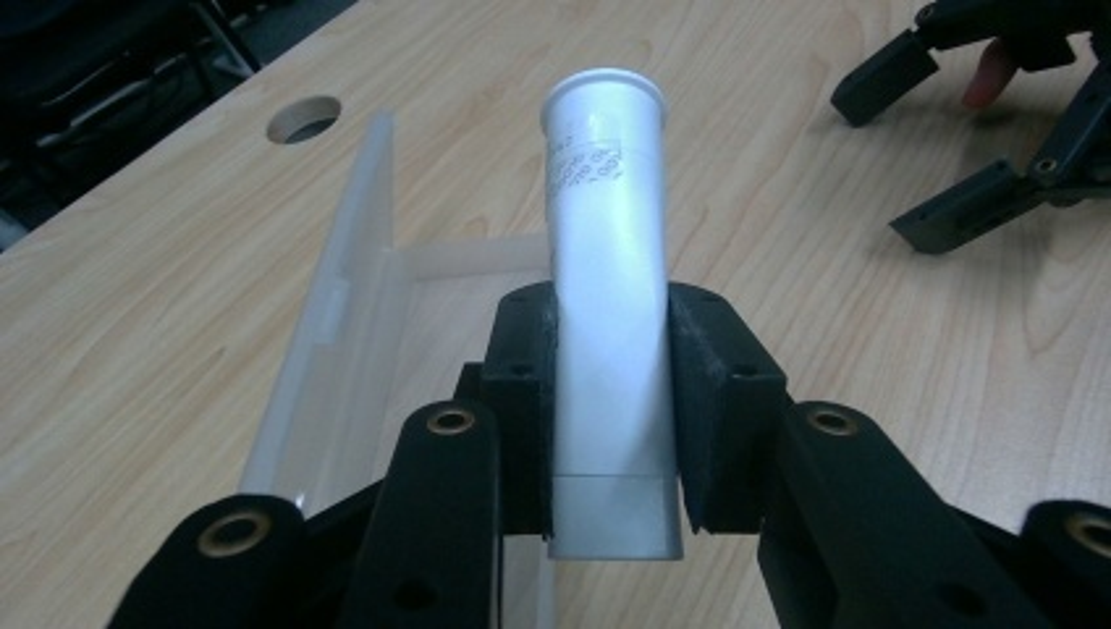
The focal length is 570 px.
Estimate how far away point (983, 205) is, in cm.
19.5
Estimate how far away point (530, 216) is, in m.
0.27
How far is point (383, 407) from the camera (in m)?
0.22
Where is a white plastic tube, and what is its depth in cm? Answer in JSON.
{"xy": [614, 494], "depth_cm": 8.8}
